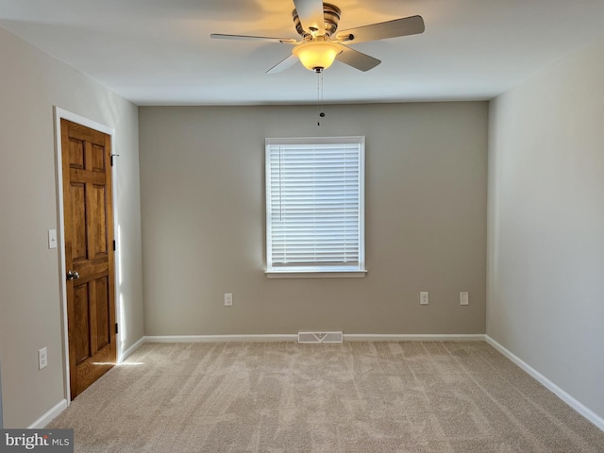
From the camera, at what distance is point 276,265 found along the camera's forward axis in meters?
4.28

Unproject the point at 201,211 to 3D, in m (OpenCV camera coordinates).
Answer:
(-1.06, -0.15, 4.23)

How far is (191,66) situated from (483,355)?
358 centimetres

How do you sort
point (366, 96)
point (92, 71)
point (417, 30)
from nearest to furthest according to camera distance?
1. point (417, 30)
2. point (92, 71)
3. point (366, 96)

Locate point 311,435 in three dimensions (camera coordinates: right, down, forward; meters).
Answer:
(0.06, 1.28, 2.47)

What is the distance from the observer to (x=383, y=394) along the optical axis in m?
3.00

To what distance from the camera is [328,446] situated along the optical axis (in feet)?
7.70

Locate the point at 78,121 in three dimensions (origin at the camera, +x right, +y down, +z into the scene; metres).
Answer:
(-1.70, -0.80, 3.07)

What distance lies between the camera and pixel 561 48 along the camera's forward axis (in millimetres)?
2693

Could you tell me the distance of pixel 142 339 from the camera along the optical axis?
4.25m

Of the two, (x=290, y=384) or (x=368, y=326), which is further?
(x=368, y=326)

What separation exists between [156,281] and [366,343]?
2.30 m

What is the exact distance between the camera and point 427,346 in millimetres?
4039

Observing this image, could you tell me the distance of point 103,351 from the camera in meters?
3.45

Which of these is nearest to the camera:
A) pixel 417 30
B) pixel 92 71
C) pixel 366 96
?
pixel 417 30

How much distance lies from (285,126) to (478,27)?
2.21 m

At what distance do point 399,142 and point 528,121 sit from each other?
120 centimetres

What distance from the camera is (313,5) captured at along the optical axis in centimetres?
169

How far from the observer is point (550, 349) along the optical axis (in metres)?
3.08

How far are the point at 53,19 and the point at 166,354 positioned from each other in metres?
2.94

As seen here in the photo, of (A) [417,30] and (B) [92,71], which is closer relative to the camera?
(A) [417,30]

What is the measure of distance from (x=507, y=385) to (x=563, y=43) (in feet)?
8.16

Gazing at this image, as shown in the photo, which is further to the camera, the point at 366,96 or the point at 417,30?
the point at 366,96
